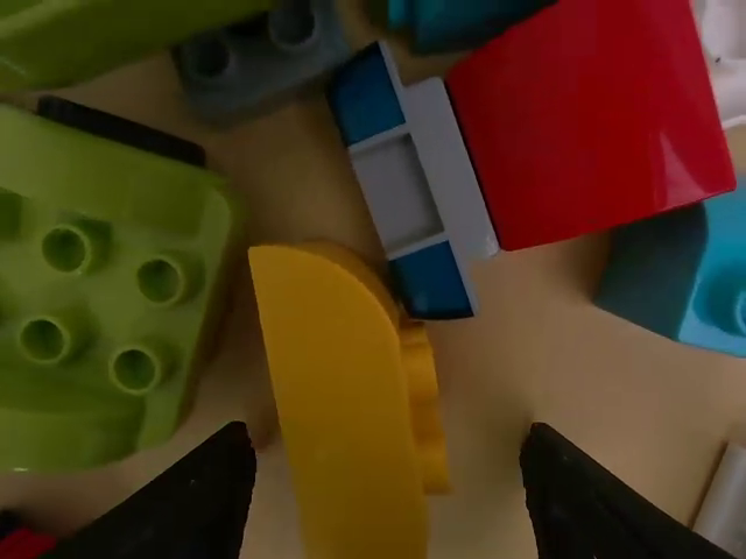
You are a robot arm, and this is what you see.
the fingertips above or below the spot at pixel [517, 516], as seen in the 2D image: Above.
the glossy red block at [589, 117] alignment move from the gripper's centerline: Right 3cm; up 7cm.
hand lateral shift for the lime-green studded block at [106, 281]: Left 5cm.
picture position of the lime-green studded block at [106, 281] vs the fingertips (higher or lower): Higher.
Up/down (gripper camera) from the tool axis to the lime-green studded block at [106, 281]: Up.
